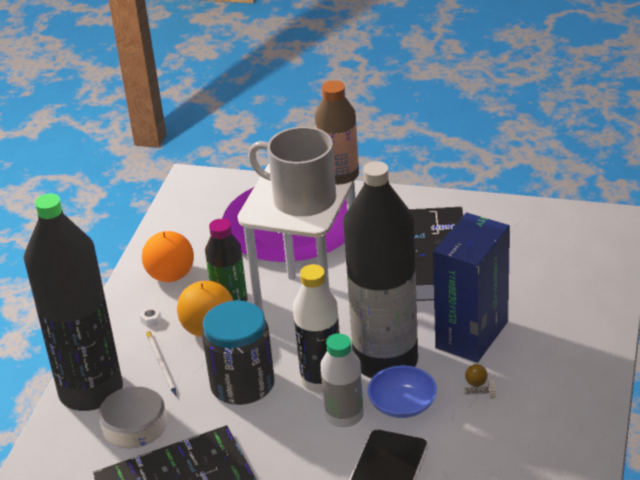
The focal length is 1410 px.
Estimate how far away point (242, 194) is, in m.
2.194
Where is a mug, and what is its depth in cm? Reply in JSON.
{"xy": [299, 179], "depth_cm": 178.0}
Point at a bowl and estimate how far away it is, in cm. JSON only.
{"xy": [402, 391], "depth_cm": 184.0}
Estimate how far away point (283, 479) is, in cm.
173.7
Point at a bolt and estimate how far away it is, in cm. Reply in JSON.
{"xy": [484, 390], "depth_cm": 181.8}
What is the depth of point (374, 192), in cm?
171.1
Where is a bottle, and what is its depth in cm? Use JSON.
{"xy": [342, 383], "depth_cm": 175.4}
